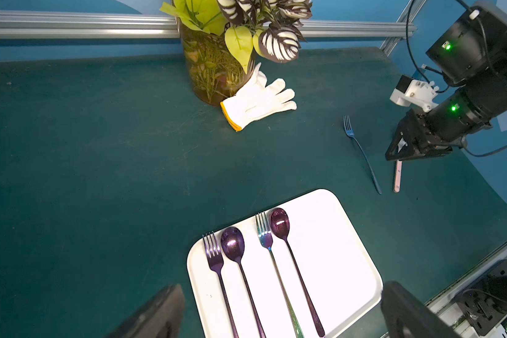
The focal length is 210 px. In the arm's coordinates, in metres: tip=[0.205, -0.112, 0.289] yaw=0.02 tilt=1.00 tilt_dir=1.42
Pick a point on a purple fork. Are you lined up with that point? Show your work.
Purple fork: pixel (209, 240)
Where the gripper would land if lowered straight down: (239, 290)
Gap right in the picture ≈ -0.057 m
Gap up in the picture ≈ 0.068 m
Picture right, in the arm's axes = (cos(yaw), sin(yaw)) = (cos(0.02), sin(0.02)) = (1.000, 0.020)
Picture up, in the arm's axes = (-sin(yaw), cos(yaw)) = (-0.020, 1.000)
Move = gap right × picture right + gap up × picture up = -0.057 × (1.000, 0.020) + 0.068 × (-0.020, 1.000) = (-0.058, 0.067) m
New position = tip + move = (0.205, -0.112) + (-0.058, 0.067) = (0.147, -0.045) m
Distance to move = √((-0.058)² + 0.067²) = 0.089 m
Lined up (within 0.02 m)? 0.089 ≥ 0.02, so no
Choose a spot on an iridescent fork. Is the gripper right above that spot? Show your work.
Iridescent fork: pixel (265, 234)
Where the gripper would land if lowered straight down: (239, 290)
Gap right in the picture ≈ 0.037 m
Gap up in the picture ≈ 0.080 m
Picture right, in the arm's axes = (cos(yaw), sin(yaw)) = (cos(0.02), sin(0.02)) = (1.000, 0.020)
Picture up, in the arm's axes = (-sin(yaw), cos(yaw)) = (-0.020, 1.000)
Move = gap right × picture right + gap up × picture up = 0.037 × (1.000, 0.020) + 0.080 × (-0.020, 1.000) = (0.035, 0.081) m
New position = tip + move = (0.205, -0.112) + (0.035, 0.081) = (0.240, -0.031) m
Distance to move = √(0.035² + 0.081²) = 0.088 m
Lined up (within 0.02 m)? 0.088 ≥ 0.02, so no
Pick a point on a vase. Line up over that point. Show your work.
Vase: pixel (217, 74)
Where the gripper would land if lowered straight down: (239, 290)
Gap right in the picture ≈ -0.083 m
Gap up in the picture ≈ 0.353 m
Picture right, in the arm's axes = (cos(yaw), sin(yaw)) = (cos(0.02), sin(0.02)) = (1.000, 0.020)
Picture up, in the arm's axes = (-sin(yaw), cos(yaw)) = (-0.020, 1.000)
Move = gap right × picture right + gap up × picture up = -0.083 × (1.000, 0.020) + 0.353 × (-0.020, 1.000) = (-0.090, 0.351) m
New position = tip + move = (0.205, -0.112) + (-0.090, 0.351) = (0.115, 0.239) m
Distance to move = √((-0.090)² + 0.351²) = 0.362 m
Lined up before the move (within 0.02 m)? 0.362 ≥ 0.02, so no
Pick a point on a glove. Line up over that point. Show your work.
Glove: pixel (256, 101)
Where the gripper would land if lowered straight down: (239, 290)
Gap right in the picture ≈ 0.003 m
Gap up in the picture ≈ 0.358 m
Picture right, in the arm's axes = (cos(yaw), sin(yaw)) = (cos(0.02), sin(0.02)) = (1.000, 0.020)
Picture up, in the arm's axes = (-sin(yaw), cos(yaw)) = (-0.020, 1.000)
Move = gap right × picture right + gap up × picture up = 0.003 × (1.000, 0.020) + 0.358 × (-0.020, 1.000) = (-0.004, 0.358) m
New position = tip + move = (0.205, -0.112) + (-0.004, 0.358) = (0.201, 0.246) m
Distance to move = √((-0.004)² + 0.358²) = 0.358 m
Lined up before the move (within 0.02 m)? 0.358 ≥ 0.02, so no
